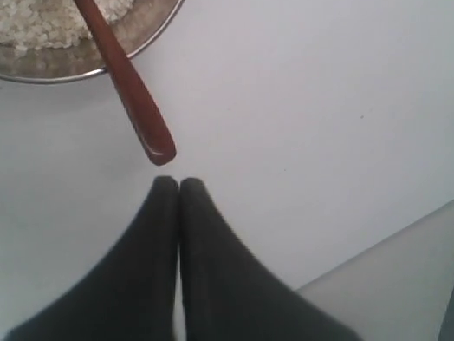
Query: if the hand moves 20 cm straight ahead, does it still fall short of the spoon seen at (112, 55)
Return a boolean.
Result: False
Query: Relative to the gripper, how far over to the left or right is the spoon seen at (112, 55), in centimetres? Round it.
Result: left 3
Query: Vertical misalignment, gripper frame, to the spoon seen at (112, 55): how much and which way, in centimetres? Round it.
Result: up 3
